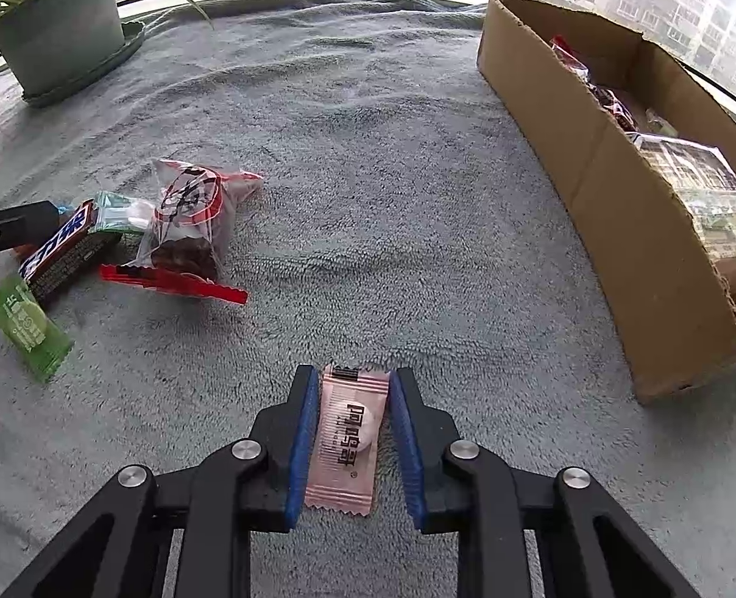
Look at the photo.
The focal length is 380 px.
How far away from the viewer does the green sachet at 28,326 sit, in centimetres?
11.4

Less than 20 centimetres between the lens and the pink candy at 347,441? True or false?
true

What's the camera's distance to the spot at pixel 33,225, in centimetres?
12.4

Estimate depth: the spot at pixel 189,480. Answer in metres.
0.069

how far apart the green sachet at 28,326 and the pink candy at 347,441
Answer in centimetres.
14.5

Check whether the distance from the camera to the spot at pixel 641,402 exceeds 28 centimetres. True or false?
false

